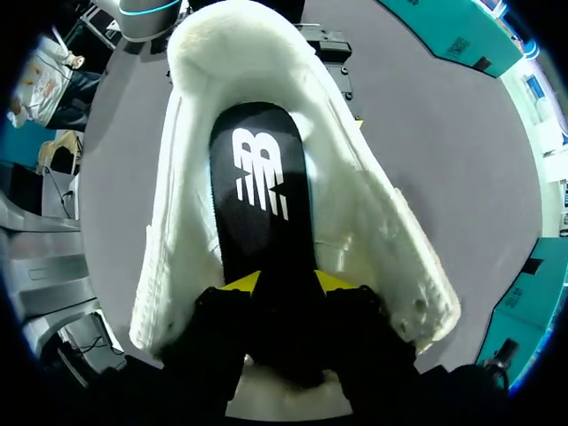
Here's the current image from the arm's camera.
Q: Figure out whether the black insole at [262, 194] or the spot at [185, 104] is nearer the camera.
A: The spot at [185, 104]
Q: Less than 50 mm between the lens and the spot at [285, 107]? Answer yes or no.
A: No
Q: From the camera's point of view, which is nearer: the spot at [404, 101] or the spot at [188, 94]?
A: The spot at [188, 94]
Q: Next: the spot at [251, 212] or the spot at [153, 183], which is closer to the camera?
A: The spot at [251, 212]
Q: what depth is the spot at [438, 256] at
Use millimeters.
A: 131 mm
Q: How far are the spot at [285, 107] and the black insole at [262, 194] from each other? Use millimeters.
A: 54 mm
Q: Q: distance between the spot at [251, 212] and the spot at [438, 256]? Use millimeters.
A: 172 mm
